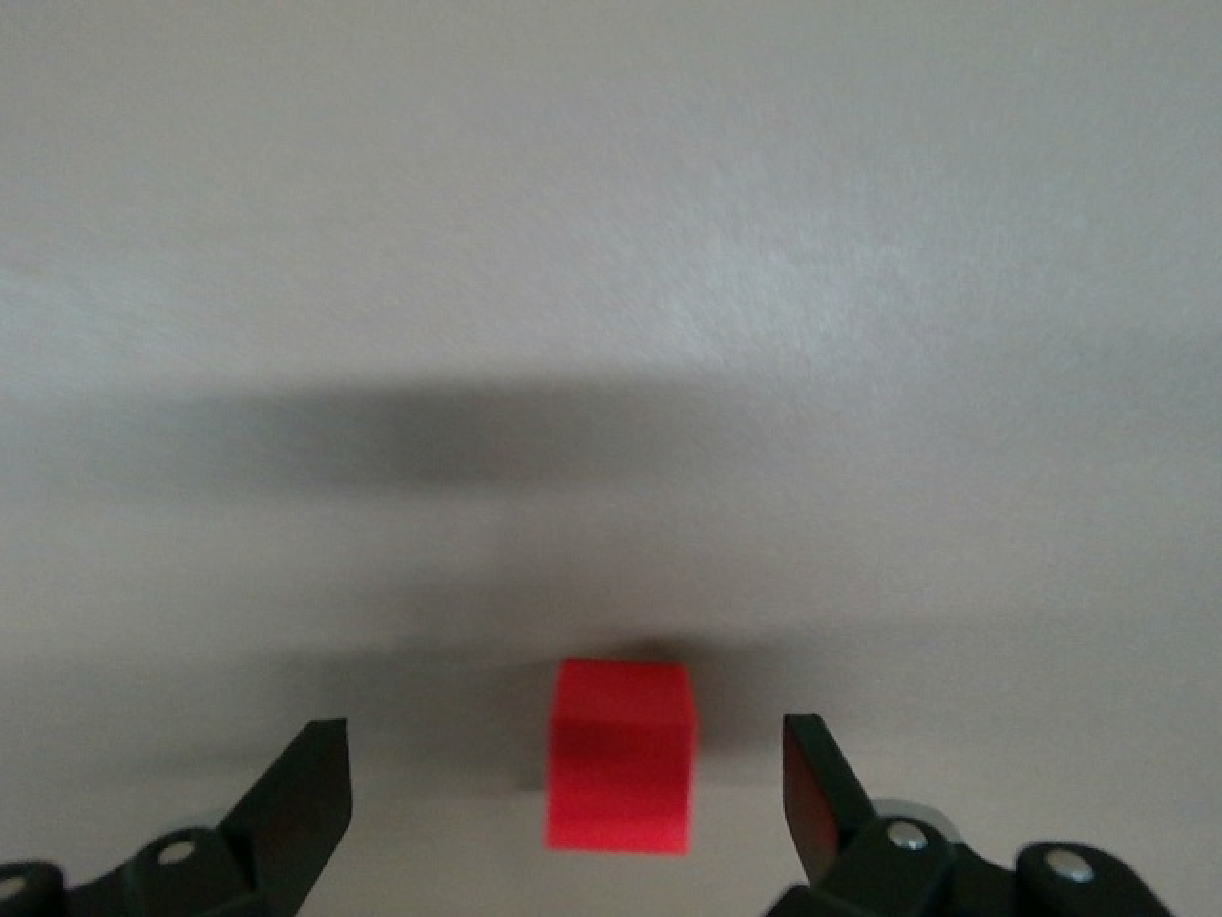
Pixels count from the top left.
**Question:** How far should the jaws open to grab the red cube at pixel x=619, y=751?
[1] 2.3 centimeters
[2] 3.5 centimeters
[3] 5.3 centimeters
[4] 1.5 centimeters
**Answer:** 2

